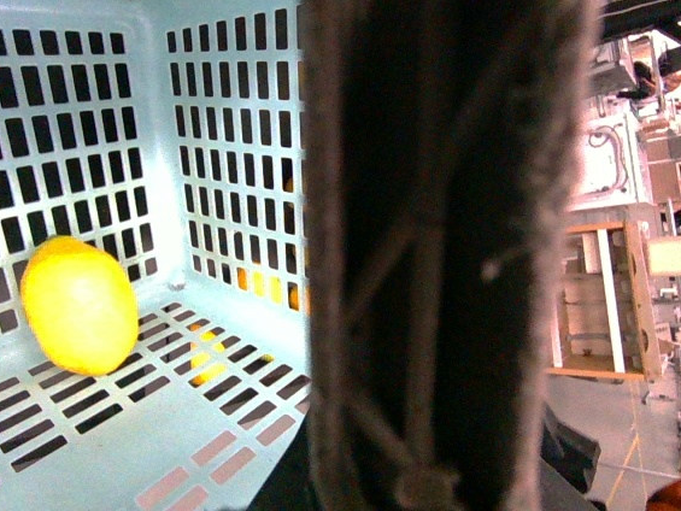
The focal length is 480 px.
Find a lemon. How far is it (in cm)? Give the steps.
Pixel: (78, 305)
Edges: (48, 241), (112, 370)
Apparent size = sqrt((112 - 48)**2 + (370 - 241)**2) = 144 px
Physical size ~ 8.6 cm
Depth = focal length * physical size / apparent size = 480 * 8.6 / 144 = 28.7 cm
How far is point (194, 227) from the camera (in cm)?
35.1
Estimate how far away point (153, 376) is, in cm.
29.6
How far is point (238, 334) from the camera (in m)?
0.330
